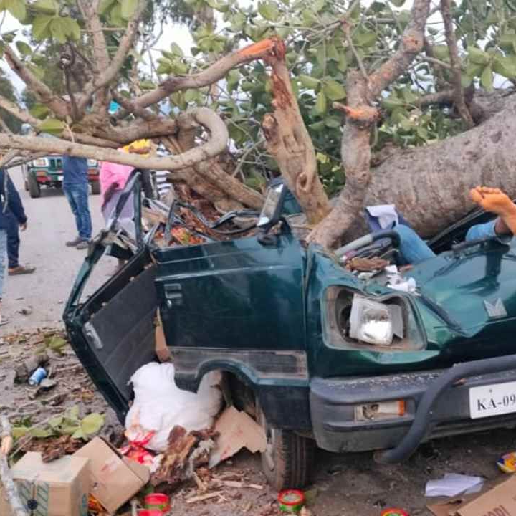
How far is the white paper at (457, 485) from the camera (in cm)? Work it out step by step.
Edges: (425, 485), (483, 485)
True size ~ 26.4 cm
Apparent size = 483 - 425 = 58 px
Focal length ~ 730 px
Depth = focal length * true size / apparent size = 730 * 26.4 / 58 = 332.3 cm
